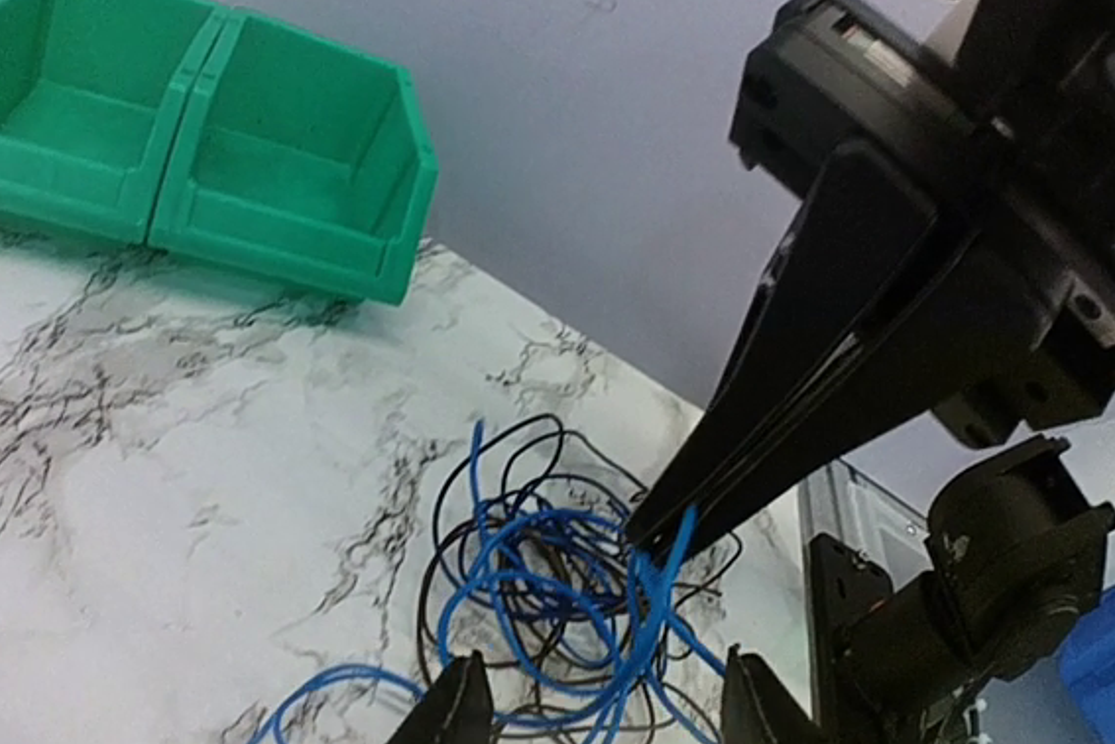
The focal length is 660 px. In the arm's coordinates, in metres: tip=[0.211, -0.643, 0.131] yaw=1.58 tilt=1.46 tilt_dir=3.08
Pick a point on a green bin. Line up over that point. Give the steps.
Green bin: at (301, 166)
Going straight down, the gripper lands at: (606, 687)
Error right in the image ≈ -0.153 m
Error up in the image ≈ 0.330 m
Image right, in the arm's axes = (cos(yaw), sin(yaw)) = (cos(1.58), sin(1.58)) = (-0.009, 1.000)
Image up, in the arm's axes = (-sin(yaw), cos(yaw)) = (-1.000, -0.009)
Move = error right * image right + error up * image up = -0.153 * (-0.009, 1.000) + 0.330 * (-1.000, -0.009) = (-0.329, -0.156) m
New position = tip + move = (0.211, -0.643) + (-0.329, -0.156) = (-0.118, -0.799) m
Length of the move = sqrt((-0.329)^2 + (-0.156)^2) = 0.364 m
Lined up before the move (within 0.02 m)? 0.364 >= 0.02, so no
